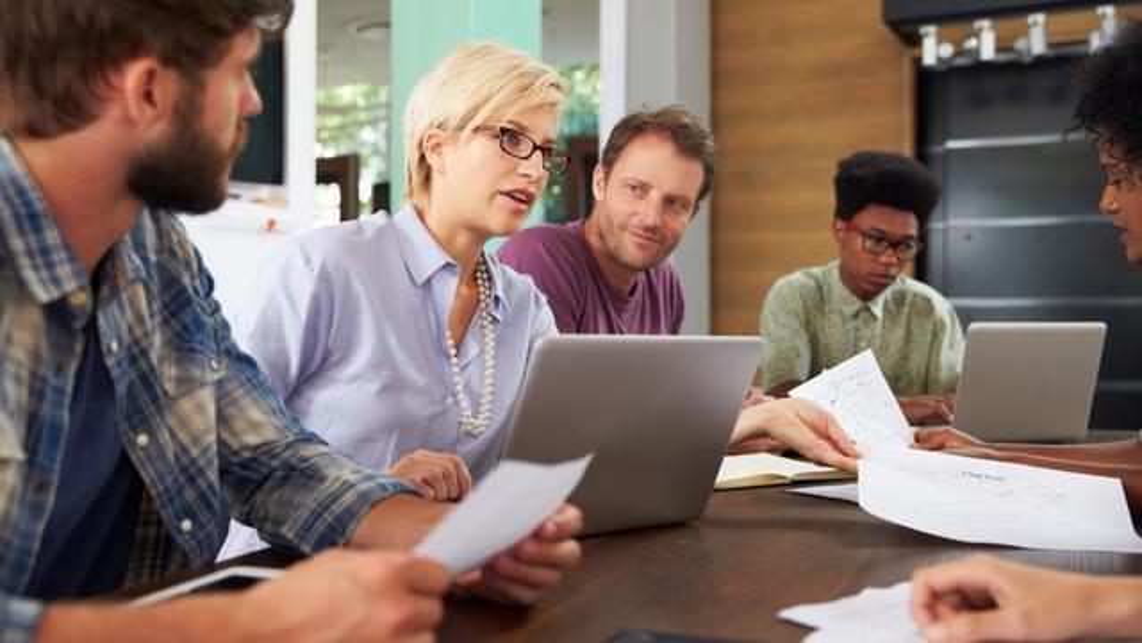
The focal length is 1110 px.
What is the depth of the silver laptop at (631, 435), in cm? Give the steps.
Edges: (509, 431), (734, 431)
Actual span ~ 24.3 cm
Apparent span = 734 - 509 = 225 px
Depth = focal length * actual span / apparent span = 1110 * 24.3 / 225 = 119.9 cm
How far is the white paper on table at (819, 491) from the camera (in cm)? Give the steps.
Edges: (787, 490), (858, 490)
Actual span ~ 9.9 cm
Apparent span = 858 - 787 = 71 px
Depth = focal length * actual span / apparent span = 1110 * 9.9 / 71 = 154.8 cm
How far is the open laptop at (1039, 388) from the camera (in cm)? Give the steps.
Edges: (958, 382), (1097, 380)
Actual span ~ 29.7 cm
Apparent span = sqrt((1097 - 958)**2 + (382 - 380)**2) = 139 px
Depth = focal length * actual span / apparent span = 1110 * 29.7 / 139 = 237.2 cm
